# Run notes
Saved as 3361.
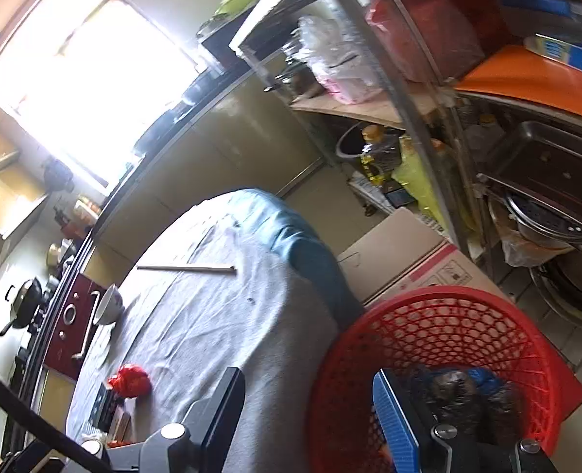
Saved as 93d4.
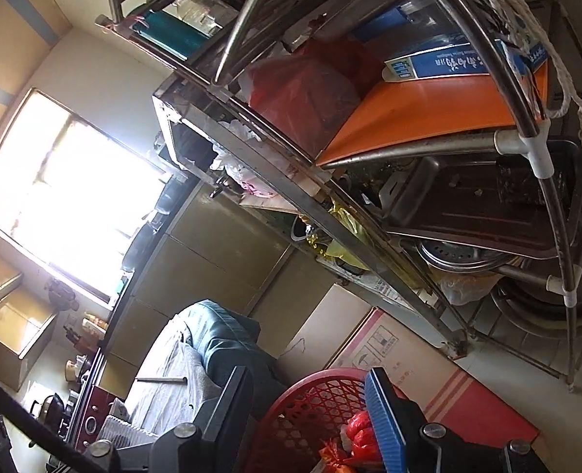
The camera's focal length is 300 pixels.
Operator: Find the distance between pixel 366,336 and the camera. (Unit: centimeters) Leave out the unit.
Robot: 45.1
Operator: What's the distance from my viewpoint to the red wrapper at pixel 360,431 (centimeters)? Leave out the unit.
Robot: 21.1
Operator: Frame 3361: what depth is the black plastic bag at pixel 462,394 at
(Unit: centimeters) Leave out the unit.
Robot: 23.7
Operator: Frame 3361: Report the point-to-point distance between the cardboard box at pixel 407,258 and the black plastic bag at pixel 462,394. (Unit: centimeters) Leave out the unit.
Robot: 27.1
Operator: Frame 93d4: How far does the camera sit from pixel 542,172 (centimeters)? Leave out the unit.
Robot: 14.7
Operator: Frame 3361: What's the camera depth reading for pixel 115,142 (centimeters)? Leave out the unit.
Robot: 190.4
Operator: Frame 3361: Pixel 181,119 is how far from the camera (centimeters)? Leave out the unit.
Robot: 144.2
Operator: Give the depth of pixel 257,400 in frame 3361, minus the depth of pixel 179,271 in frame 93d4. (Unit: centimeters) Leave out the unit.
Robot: -139.5
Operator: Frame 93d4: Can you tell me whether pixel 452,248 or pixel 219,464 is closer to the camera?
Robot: pixel 219,464
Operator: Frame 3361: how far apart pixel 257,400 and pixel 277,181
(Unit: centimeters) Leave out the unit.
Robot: 154.6
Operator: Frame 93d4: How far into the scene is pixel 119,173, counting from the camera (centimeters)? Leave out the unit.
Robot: 201.8
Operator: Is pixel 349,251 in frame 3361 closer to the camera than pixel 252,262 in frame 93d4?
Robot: Yes
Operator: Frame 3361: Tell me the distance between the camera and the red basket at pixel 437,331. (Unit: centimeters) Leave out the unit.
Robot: 29.6
